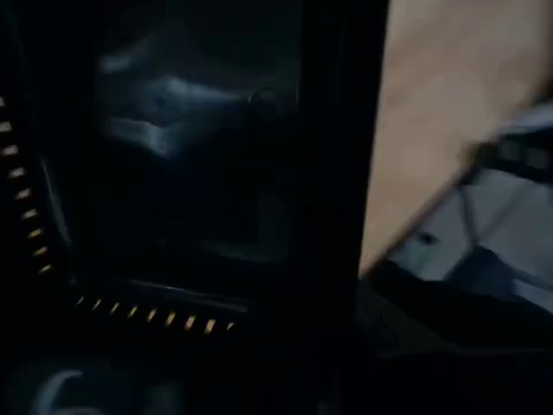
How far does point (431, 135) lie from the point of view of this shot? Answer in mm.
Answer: 401 mm
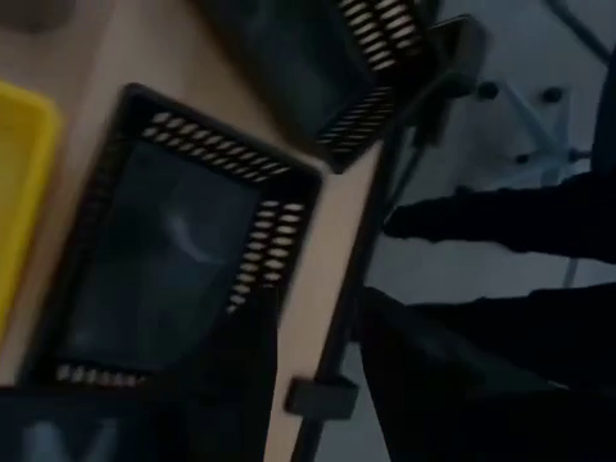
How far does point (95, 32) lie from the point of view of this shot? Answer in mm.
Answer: 232 mm
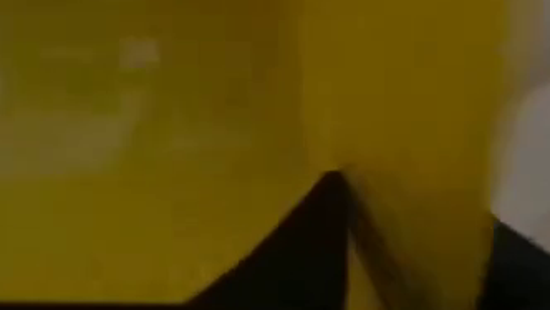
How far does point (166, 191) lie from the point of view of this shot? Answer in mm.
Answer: 153 mm
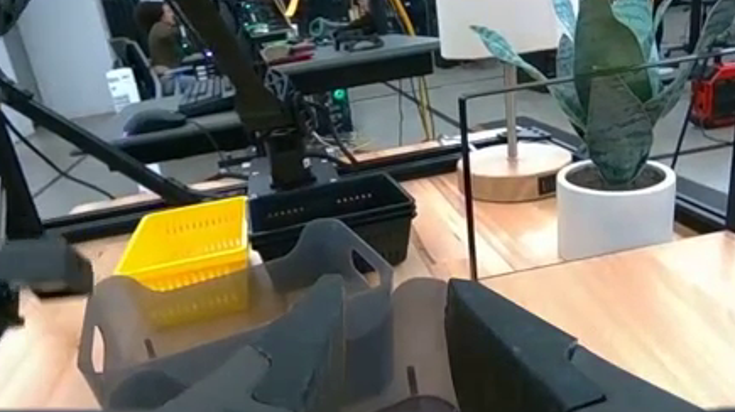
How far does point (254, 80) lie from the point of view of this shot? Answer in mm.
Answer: 649 mm
